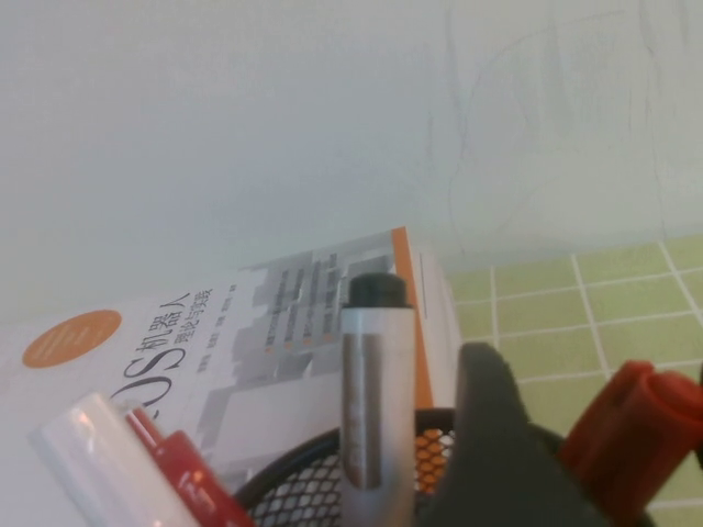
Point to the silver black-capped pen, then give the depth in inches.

<377, 372>, 6 in

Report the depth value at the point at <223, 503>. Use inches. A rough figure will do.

5 in

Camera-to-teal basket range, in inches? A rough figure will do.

I'd need a view that shows the teal basket, and this one doesn't.

